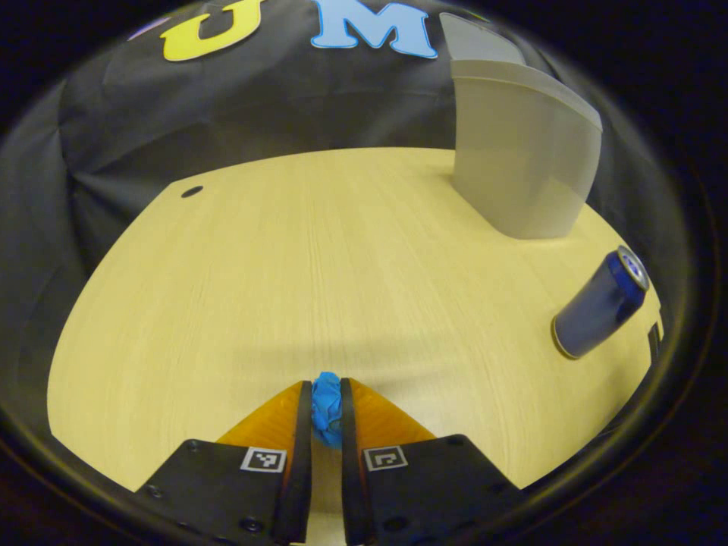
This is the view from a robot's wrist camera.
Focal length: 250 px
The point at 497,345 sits 18 centimeters from the camera.
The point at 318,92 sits 41 centimeters from the camera.
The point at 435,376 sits 16 centimeters from the camera.
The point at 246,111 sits 40 centimeters from the camera.
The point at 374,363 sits 17 centimeters from the camera.
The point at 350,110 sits 47 centimeters from the camera.
